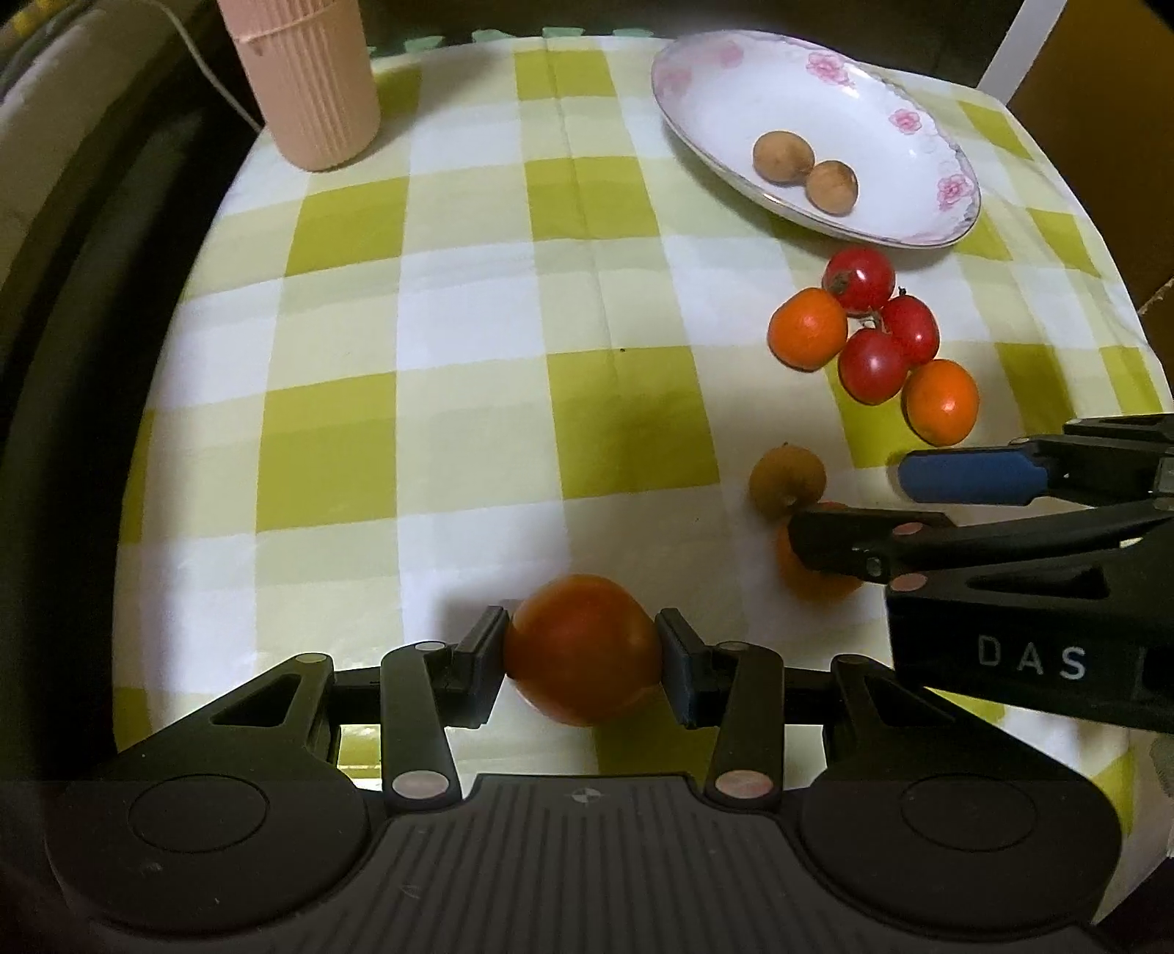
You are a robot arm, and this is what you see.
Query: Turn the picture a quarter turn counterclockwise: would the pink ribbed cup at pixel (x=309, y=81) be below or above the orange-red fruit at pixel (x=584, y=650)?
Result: below
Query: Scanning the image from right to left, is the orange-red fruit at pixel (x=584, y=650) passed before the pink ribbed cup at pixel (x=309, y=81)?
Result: yes
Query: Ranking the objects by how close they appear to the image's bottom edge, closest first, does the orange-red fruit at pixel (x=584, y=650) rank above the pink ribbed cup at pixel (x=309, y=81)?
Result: yes
